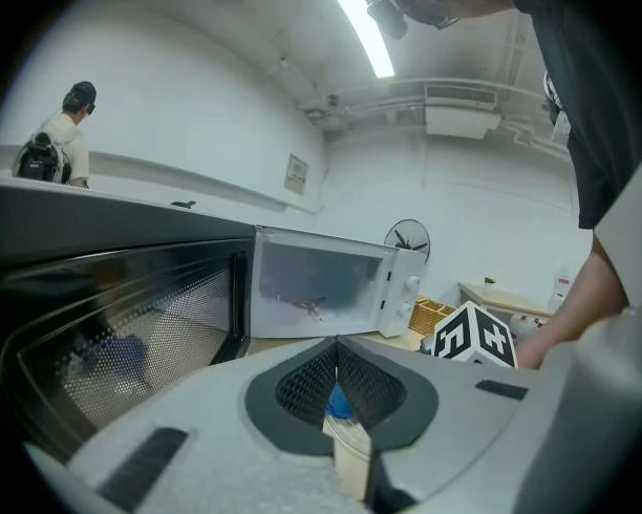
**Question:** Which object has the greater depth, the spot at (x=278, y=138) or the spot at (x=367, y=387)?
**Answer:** spot at (x=278, y=138)

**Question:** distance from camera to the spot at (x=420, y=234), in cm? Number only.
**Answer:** 184

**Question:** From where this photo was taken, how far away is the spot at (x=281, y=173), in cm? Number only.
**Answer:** 219

